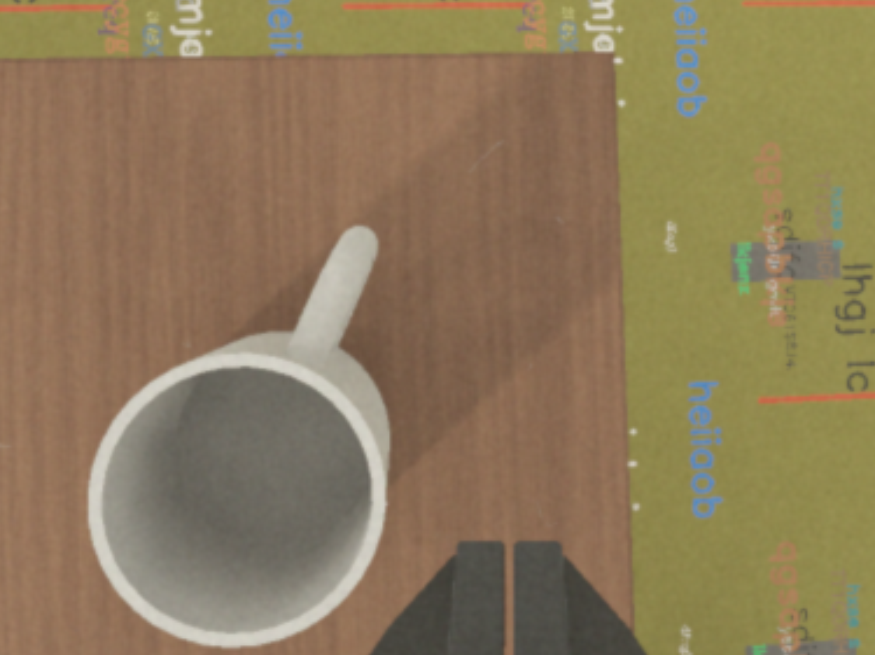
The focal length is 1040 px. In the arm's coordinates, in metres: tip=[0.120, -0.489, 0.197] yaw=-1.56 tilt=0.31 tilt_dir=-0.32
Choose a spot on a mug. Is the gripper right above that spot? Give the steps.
Mug: pixel (250, 476)
Spot straight below the gripper: (445, 397)
Offset right in the picture: about -0.060 m
Offset up in the picture: about -0.023 m
Picture right, in the arm's axes = (cos(yaw), sin(yaw)) = (cos(-1.56), sin(-1.56)) = (0.011, -1.000)
Picture up, in the arm's axes = (-sin(yaw), cos(yaw)) = (1.000, 0.011)
Move = offset right * picture right + offset up * picture up = -0.060 * (0.011, -1.000) + (-0.023) * (1.000, 0.011) = (-0.024, 0.060) m
Target = tip + move = (0.120, -0.489) + (-0.024, 0.060) = (0.096, -0.429) m
Length of the move = sqrt((-0.024)^2 + 0.060^2) = 0.065 m
Lined up (within 0.02 m)? 0.065 >= 0.02, so no
